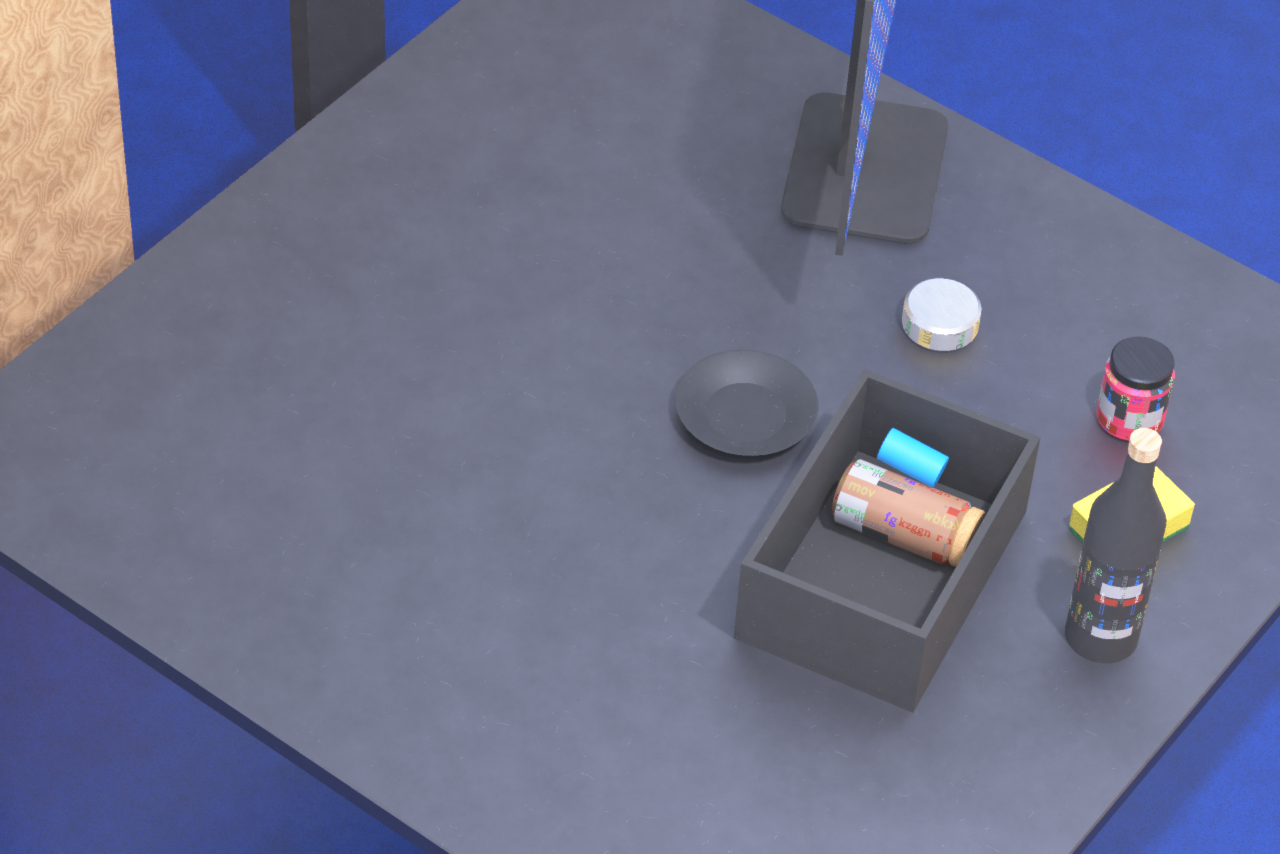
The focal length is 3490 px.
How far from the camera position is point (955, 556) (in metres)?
3.581

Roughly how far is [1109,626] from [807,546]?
0.333m

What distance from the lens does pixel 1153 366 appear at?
12.129 ft

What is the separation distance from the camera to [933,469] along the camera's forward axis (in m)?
3.594

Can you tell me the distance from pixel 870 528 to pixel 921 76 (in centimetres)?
171.8

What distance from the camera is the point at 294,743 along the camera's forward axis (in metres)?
3.439

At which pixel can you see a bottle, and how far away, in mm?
(1118, 559), 3428 mm

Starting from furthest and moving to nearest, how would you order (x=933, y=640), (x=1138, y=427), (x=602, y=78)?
1. (x=602, y=78)
2. (x=1138, y=427)
3. (x=933, y=640)

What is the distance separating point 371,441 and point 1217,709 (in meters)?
1.294

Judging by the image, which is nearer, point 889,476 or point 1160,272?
point 889,476

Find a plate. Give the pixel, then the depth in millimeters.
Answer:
(747, 402), 3763 millimeters

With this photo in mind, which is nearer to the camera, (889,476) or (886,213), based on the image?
(889,476)

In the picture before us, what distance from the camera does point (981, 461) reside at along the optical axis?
3644mm

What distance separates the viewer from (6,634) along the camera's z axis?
4.425 metres

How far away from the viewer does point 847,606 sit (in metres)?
3.431

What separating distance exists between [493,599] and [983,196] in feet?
2.687

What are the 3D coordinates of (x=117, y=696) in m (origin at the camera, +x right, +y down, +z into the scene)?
(-0.655, 0.338, 4.367)

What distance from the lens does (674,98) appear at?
13.399ft

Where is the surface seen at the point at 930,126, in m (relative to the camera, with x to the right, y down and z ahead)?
(0.338, -0.350, 4.056)
